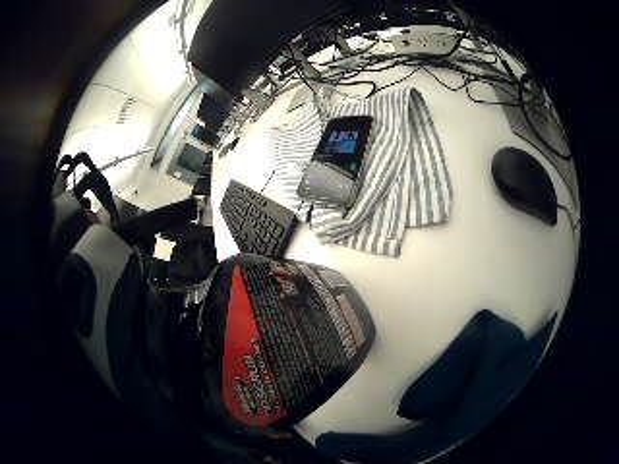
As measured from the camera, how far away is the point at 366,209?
0.542 ft

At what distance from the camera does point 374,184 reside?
164mm

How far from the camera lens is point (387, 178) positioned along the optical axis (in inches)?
6.25

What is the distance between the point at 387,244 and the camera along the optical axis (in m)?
0.149

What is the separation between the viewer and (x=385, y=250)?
149 mm

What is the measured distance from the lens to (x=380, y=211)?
0.164m

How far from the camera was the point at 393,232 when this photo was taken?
5.84 inches

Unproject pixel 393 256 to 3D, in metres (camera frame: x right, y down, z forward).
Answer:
(0.086, 0.035, 0.144)

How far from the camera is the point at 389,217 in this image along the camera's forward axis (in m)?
0.155

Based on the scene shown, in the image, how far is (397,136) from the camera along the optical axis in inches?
6.29
